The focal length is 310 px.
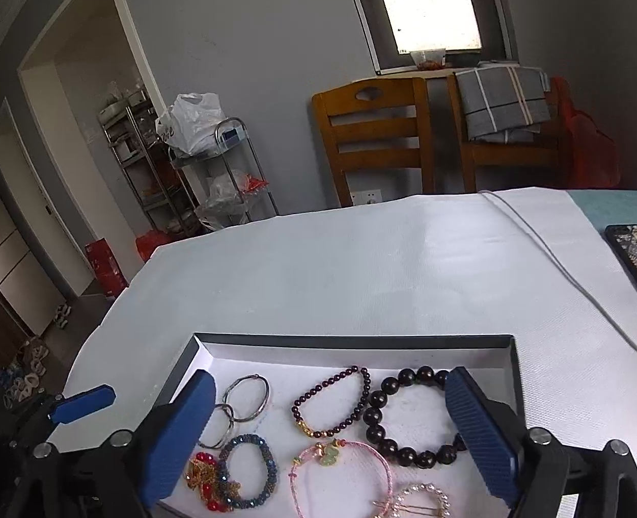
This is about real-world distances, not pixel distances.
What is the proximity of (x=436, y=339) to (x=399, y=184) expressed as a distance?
1.04 meters

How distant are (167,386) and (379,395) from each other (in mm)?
192

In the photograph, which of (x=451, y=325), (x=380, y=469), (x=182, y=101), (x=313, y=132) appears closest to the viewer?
(x=380, y=469)

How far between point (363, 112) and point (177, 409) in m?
1.13

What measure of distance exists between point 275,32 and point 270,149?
0.49m

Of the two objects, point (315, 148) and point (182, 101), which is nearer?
point (182, 101)

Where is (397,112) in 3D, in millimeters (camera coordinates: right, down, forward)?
(270, -517, 992)

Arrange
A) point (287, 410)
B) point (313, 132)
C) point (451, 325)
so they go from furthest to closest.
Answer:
point (313, 132) → point (451, 325) → point (287, 410)

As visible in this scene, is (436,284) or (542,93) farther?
(542,93)

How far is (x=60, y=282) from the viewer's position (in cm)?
242.6

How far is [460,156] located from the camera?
966 mm

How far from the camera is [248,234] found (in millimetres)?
533

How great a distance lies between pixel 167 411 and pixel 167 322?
363 millimetres

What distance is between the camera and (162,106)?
119.5 cm

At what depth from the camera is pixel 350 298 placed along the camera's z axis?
33.4cm

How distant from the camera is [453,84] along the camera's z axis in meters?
0.81

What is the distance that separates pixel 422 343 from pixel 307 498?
0.472 feet

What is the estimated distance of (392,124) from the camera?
979mm

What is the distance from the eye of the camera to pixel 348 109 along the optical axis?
102.4 cm

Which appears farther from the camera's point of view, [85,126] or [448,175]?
[85,126]

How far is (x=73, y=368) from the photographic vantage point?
0.38 metres

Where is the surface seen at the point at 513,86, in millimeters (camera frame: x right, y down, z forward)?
(590, -552, 724)

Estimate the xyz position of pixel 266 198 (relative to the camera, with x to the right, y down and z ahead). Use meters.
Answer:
(-0.217, -0.253, 1.278)
